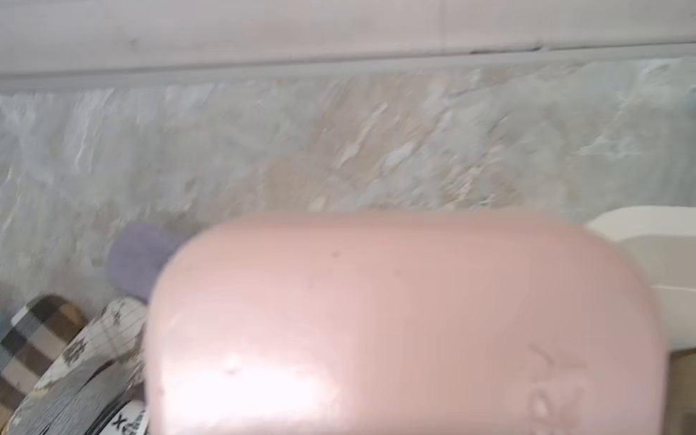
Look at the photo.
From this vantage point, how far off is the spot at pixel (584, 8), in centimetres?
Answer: 44.8
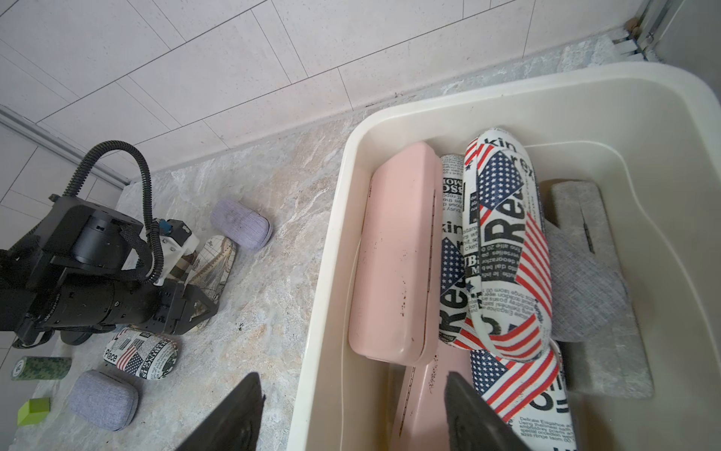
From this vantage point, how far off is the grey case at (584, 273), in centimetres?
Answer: 16.9
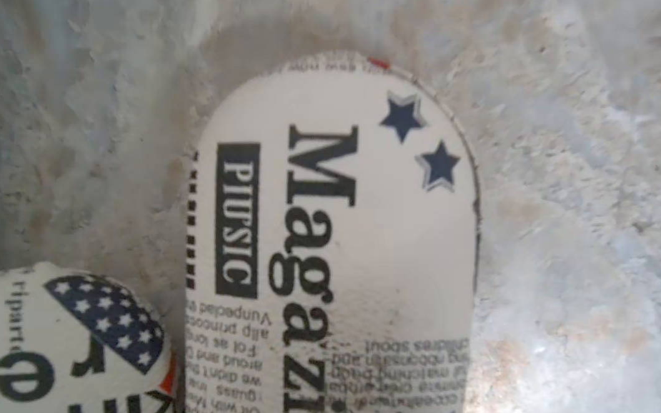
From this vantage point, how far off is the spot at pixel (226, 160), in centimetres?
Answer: 8.0
